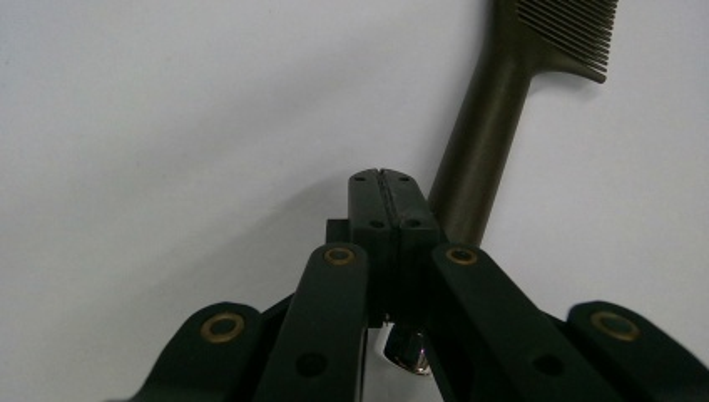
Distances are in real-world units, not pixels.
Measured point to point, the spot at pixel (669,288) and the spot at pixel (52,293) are 20 centimetres apart.
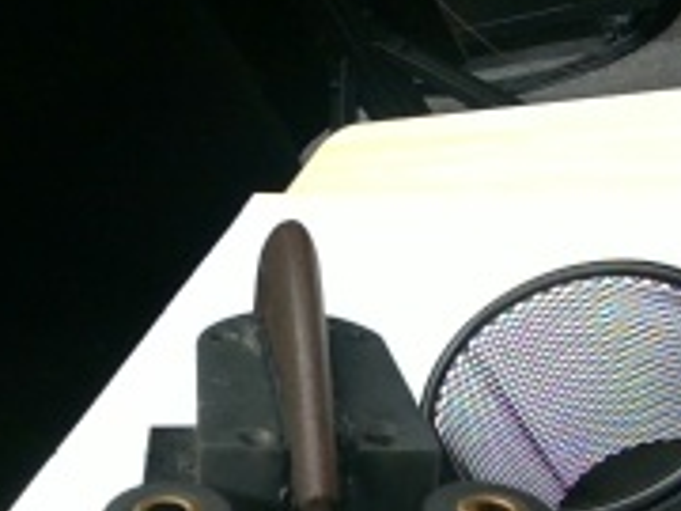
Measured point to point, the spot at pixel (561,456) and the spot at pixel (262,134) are 137 centimetres apart.
